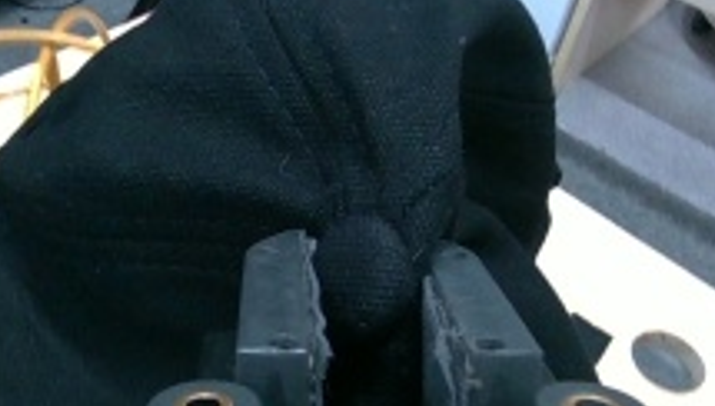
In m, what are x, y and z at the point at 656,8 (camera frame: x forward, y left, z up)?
(1.957, -0.760, 0.496)

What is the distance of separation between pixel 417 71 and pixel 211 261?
0.044m

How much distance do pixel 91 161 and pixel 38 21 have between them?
178.4 centimetres

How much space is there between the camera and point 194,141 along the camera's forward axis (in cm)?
11.3

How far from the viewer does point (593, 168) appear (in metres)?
1.548

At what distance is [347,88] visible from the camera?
0.108m

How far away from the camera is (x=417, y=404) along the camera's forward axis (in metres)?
0.094

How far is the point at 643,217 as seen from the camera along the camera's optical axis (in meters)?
1.464

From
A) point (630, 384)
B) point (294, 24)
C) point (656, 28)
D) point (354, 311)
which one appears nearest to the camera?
point (354, 311)

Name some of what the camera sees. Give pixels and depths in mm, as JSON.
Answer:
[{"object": "black cap", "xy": [254, 148], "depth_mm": 110}]

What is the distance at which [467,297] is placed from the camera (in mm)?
89

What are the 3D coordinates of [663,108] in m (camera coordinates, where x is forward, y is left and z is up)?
(1.720, -0.688, 0.212)

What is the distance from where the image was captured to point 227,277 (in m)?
0.112

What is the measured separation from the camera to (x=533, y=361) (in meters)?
0.077

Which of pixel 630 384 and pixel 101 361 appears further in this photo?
pixel 630 384

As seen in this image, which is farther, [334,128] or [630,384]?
[630,384]

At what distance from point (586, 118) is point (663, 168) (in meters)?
0.195
